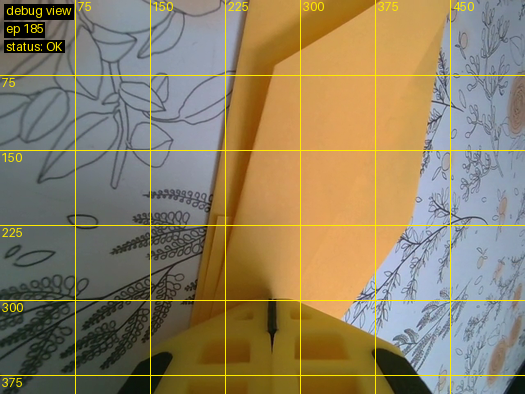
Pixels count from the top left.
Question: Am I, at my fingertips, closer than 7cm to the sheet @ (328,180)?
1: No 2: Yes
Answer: 2

